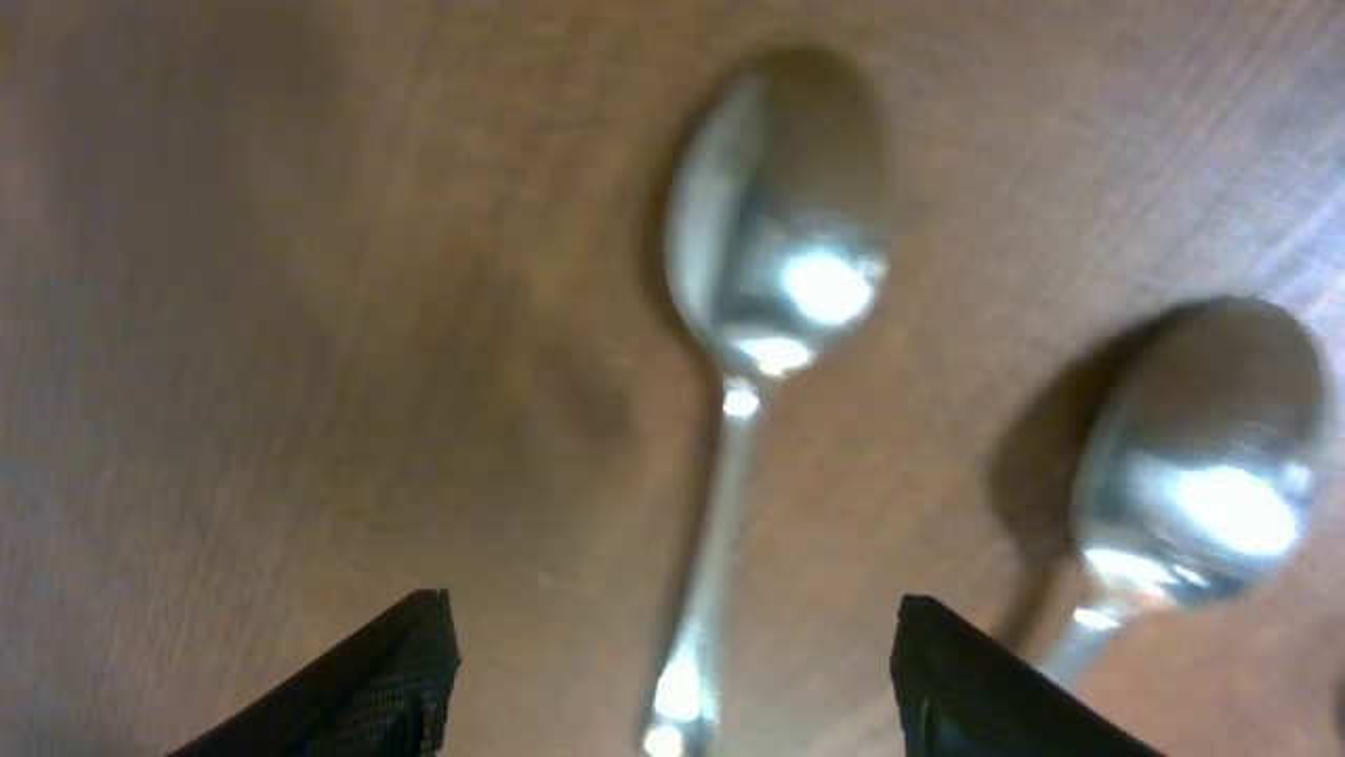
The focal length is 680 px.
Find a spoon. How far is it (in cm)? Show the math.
Location: (1192, 484)
Endpoints: (1077, 477), (1306, 522)
Span in the image = sqrt((1306 - 1077)^2 + (522 - 477)^2) = 233 px
Actual span ≈ 4.9 cm
Depth = focal length * actual span / span in the image = 680 * 4.9 / 233 = 14.3 cm
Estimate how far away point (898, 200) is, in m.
0.140
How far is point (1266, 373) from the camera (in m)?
0.135
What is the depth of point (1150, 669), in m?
0.158
